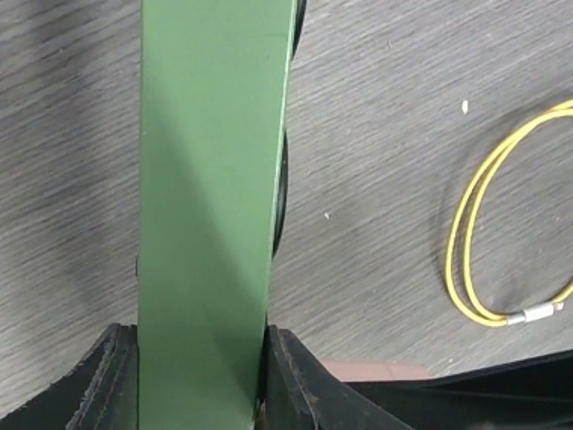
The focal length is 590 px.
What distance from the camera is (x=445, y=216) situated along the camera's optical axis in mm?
291

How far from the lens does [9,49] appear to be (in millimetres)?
181

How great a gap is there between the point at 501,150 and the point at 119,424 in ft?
0.757

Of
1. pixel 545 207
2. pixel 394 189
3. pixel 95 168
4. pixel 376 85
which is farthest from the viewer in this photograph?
pixel 545 207

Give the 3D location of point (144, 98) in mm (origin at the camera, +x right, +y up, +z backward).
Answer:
(-27, 22, -110)

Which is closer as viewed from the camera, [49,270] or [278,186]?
[278,186]

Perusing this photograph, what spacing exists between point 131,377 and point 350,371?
75 millimetres

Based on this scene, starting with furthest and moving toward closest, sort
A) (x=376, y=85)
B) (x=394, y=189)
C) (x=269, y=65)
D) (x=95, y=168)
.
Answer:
(x=394, y=189) > (x=376, y=85) > (x=95, y=168) > (x=269, y=65)

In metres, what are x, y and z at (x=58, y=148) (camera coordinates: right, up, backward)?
(-0.078, 0.023, -0.196)

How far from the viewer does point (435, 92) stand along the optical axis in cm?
26.7

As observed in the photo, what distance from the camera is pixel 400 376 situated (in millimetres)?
167

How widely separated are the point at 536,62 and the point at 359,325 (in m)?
0.144

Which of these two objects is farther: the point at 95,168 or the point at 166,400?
the point at 95,168

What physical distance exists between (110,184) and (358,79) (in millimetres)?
107

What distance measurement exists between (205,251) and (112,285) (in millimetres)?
112

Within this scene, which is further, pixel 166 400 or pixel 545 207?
pixel 545 207

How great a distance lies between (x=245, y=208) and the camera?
0.120m

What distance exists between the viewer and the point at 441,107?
27.1 centimetres

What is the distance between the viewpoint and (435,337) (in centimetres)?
31.3

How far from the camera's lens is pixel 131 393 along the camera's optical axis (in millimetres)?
116

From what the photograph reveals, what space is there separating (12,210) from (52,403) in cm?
12.5

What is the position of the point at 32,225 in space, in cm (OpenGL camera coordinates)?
(-8.9, -0.3, -19.8)

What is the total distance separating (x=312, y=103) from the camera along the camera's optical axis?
0.785 feet
